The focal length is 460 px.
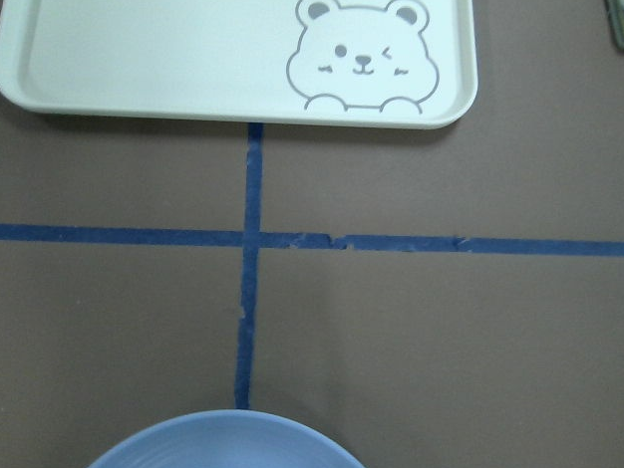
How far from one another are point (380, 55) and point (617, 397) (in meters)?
0.26

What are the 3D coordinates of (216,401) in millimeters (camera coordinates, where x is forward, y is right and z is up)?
(257, -53, -94)

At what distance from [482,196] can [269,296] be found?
0.15 m

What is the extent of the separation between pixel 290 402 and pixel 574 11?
33.5 cm

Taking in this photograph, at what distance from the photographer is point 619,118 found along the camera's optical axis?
1.026ft

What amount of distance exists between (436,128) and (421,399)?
170mm

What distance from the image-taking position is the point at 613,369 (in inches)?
10.83

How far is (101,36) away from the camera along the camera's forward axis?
30.0 centimetres

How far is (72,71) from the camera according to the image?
0.29 m

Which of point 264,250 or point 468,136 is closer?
point 264,250

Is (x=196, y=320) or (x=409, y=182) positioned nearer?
(x=196, y=320)

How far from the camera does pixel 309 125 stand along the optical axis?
298 millimetres

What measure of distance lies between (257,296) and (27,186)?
0.15 meters

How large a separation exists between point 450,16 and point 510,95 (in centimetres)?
6.9

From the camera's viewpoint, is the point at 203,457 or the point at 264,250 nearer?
the point at 203,457

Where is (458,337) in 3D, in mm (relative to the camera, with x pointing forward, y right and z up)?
(273, 87, -61)

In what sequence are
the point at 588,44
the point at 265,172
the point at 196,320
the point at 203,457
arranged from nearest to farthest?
the point at 203,457 → the point at 196,320 → the point at 265,172 → the point at 588,44

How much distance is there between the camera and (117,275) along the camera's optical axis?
10.59 inches

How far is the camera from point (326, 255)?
0.28 meters

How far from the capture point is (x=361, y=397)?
263mm

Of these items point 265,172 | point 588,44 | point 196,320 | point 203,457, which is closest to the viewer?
point 203,457

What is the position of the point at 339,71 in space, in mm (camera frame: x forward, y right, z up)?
(304, 18, 108)

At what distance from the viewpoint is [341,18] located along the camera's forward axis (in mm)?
313
